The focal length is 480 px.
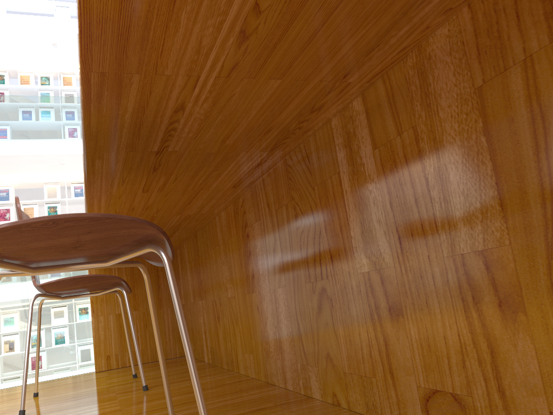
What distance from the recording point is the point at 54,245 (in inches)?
28.5

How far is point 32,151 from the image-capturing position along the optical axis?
276 inches

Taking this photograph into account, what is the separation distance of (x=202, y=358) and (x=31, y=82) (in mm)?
7893

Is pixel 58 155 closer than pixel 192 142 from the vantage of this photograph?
No

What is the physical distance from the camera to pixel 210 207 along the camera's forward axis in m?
1.59

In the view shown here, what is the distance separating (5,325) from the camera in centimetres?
227

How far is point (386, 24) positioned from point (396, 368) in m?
0.53

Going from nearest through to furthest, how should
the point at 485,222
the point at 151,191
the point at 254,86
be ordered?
the point at 485,222, the point at 254,86, the point at 151,191

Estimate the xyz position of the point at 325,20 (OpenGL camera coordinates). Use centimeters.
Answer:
(6, 23, -59)

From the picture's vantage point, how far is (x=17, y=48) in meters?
7.81

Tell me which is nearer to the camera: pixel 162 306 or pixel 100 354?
pixel 100 354

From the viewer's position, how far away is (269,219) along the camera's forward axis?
1273 mm

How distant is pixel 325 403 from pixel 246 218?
61 centimetres

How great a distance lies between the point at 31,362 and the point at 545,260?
2.39m

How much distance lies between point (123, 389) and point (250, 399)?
0.67 metres

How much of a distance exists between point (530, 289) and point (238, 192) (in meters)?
0.99

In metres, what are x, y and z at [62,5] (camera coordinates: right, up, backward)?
(-3.98, 3.76, -8.92)

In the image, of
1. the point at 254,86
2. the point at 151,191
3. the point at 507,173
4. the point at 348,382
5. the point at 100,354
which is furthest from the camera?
the point at 100,354

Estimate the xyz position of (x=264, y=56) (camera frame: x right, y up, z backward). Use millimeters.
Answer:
(-16, 205, -651)

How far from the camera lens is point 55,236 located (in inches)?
27.8

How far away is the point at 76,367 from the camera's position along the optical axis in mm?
2362

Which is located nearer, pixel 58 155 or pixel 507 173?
pixel 507 173

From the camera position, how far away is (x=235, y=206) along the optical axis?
1553 mm
